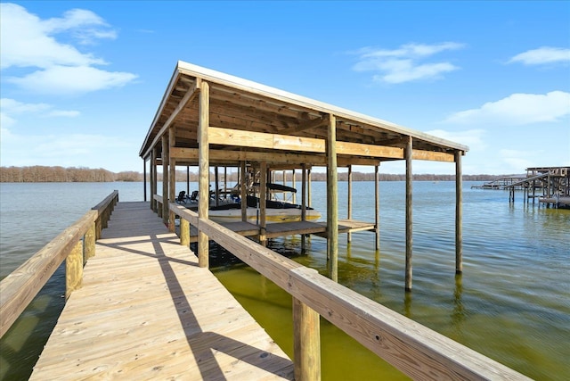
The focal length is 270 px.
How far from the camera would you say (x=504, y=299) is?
24.9ft

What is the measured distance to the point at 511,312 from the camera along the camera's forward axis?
686cm

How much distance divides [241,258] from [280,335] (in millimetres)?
3632

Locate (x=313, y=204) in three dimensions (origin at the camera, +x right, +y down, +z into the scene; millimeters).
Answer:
(3578, 1762, 33000)

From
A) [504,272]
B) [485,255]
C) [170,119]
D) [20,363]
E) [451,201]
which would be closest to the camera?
[20,363]

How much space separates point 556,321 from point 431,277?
3.10 metres

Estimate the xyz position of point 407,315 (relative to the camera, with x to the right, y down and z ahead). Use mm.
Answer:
(3114, 3171, 6789)

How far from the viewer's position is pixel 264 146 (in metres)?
5.88

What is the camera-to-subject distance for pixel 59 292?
315 inches

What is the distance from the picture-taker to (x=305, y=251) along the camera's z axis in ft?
42.2

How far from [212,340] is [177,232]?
9233 mm

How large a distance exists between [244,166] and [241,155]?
2.65 meters

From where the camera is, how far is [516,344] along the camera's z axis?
5.55m

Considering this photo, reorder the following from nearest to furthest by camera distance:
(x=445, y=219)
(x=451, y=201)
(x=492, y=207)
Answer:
(x=445, y=219) < (x=492, y=207) < (x=451, y=201)

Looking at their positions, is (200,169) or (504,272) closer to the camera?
(200,169)

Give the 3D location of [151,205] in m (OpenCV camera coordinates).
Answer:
(-6.72, 0.76, 13.48)

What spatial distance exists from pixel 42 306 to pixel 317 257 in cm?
926

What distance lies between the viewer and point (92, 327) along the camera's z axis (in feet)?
9.60

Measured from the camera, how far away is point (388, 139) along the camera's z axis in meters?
10.4

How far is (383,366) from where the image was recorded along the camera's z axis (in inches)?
189

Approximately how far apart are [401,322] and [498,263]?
1259 cm

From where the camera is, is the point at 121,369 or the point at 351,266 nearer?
the point at 121,369
